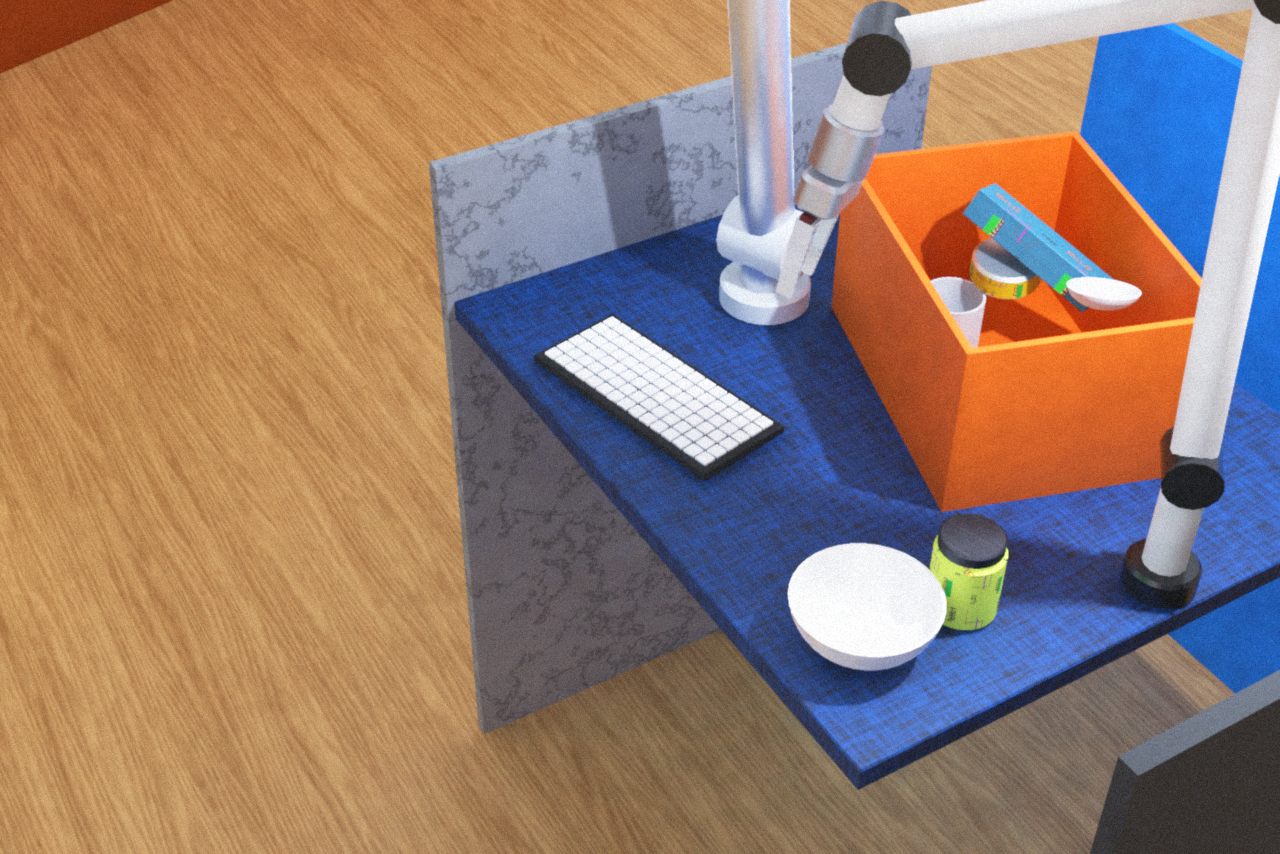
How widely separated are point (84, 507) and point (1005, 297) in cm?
187.1

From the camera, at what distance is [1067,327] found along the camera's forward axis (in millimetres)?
2112

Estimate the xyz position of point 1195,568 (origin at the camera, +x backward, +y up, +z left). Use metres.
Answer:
(-1.734, -0.147, -0.579)

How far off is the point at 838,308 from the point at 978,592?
0.557 m

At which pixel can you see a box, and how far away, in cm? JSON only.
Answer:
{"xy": [1031, 240], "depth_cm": 196.1}

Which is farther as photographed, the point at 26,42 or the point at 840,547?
the point at 26,42

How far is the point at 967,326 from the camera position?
200.4 cm

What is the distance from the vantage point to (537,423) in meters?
2.360

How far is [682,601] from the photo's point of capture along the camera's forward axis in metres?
2.774

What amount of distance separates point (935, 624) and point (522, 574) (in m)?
0.984

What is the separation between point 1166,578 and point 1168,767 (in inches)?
22.22

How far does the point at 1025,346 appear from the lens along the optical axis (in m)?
1.720

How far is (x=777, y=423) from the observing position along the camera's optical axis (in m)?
1.946

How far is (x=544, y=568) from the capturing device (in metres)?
2.545

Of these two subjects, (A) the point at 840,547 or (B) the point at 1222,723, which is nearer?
(B) the point at 1222,723

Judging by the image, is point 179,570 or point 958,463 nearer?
point 958,463

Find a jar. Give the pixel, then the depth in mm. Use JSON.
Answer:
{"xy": [970, 569], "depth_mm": 1656}

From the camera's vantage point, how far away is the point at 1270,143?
4.605 feet

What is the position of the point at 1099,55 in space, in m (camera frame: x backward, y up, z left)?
(-2.560, 0.571, -0.707)
